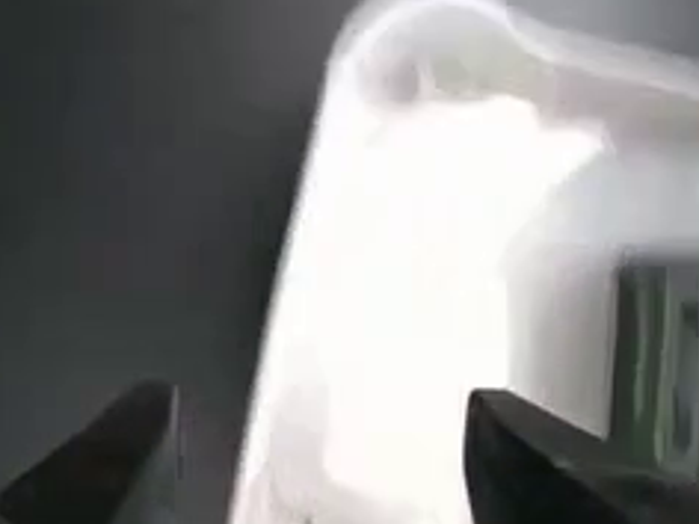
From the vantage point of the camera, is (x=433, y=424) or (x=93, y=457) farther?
(x=433, y=424)

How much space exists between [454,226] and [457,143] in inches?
0.91

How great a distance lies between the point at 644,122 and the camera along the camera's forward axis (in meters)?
0.28

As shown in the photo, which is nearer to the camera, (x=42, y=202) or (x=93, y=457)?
(x=93, y=457)

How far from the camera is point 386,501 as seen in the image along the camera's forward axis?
0.27 meters

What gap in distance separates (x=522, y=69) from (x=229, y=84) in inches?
3.13

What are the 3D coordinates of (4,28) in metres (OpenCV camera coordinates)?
(-0.098, -0.067, 0.265)

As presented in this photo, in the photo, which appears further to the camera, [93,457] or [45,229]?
[45,229]

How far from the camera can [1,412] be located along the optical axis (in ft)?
0.88

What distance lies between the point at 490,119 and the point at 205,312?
0.10 metres

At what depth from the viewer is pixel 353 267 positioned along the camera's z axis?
27.2 cm

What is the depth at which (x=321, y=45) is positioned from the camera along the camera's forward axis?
273mm

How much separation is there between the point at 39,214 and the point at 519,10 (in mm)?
147

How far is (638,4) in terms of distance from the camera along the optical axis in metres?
0.28

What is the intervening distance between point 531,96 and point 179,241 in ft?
0.35

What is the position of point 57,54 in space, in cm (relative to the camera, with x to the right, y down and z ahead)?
(-8.3, -5.9, 26.6)

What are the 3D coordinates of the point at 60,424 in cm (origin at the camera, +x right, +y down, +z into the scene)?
(-8.3, 4.7, 26.9)

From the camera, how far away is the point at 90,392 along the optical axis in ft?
0.88

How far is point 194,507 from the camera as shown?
0.896 feet

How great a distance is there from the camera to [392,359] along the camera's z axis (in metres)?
0.27

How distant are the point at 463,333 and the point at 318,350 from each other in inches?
1.61
